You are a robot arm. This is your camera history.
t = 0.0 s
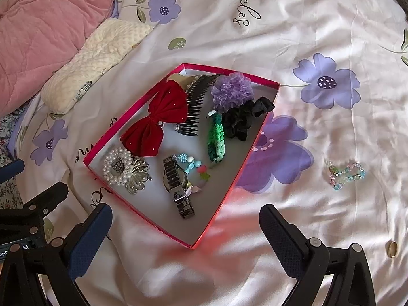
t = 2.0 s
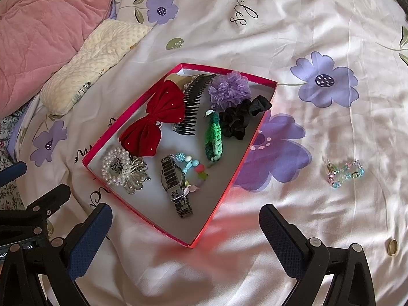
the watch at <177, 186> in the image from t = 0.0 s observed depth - 20cm
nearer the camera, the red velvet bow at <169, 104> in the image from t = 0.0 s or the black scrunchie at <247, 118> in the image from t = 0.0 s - the black scrunchie
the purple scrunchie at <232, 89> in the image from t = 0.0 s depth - 26cm
